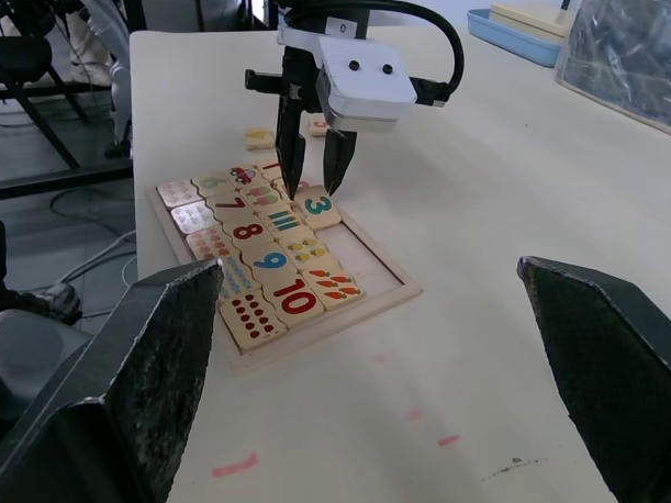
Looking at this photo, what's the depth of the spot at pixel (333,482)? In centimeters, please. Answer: 19
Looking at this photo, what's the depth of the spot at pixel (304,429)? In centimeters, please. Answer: 20
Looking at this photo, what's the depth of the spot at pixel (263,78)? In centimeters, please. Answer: 29
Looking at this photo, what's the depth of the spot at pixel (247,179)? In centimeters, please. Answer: 36
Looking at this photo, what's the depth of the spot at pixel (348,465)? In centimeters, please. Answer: 19
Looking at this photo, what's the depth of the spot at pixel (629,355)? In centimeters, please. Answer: 7
